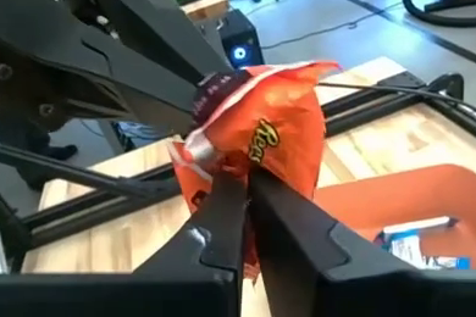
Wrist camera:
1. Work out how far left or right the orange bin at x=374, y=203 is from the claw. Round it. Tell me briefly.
Roughly 18 centimetres right for the orange bin at x=374, y=203.
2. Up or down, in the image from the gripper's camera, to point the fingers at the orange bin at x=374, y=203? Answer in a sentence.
It has to go down to point at the orange bin at x=374, y=203.
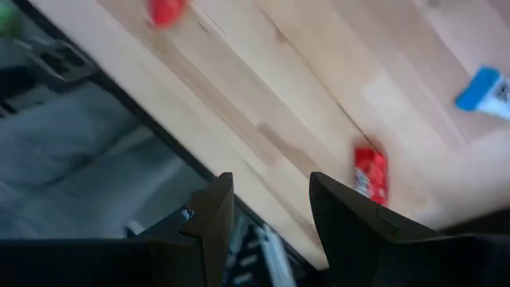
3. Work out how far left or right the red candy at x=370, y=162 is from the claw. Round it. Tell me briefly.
Roughly 10 centimetres right for the red candy at x=370, y=162.
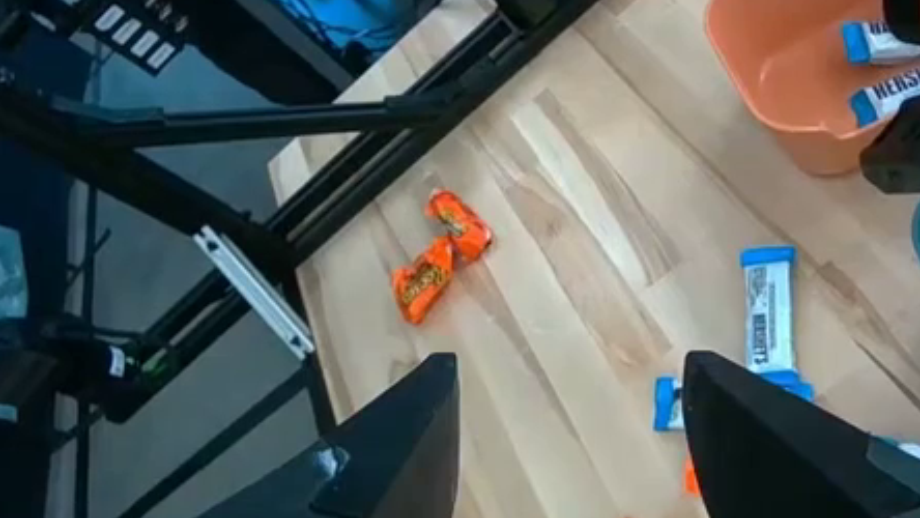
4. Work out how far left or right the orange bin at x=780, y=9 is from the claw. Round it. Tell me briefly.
Roughly 17 centimetres right for the orange bin at x=780, y=9.
